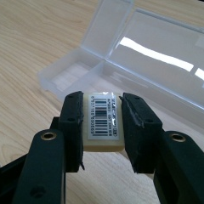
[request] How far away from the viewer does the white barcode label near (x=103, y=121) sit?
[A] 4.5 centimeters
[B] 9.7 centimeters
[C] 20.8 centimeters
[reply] B
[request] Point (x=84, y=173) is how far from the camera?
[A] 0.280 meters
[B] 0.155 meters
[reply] B
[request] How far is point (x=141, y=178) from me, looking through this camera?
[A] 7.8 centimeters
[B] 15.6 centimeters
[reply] B
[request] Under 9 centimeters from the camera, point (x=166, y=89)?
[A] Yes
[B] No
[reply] B
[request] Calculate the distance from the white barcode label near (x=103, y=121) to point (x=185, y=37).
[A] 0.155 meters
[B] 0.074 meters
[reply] A
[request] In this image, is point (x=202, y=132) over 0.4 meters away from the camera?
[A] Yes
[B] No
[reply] B
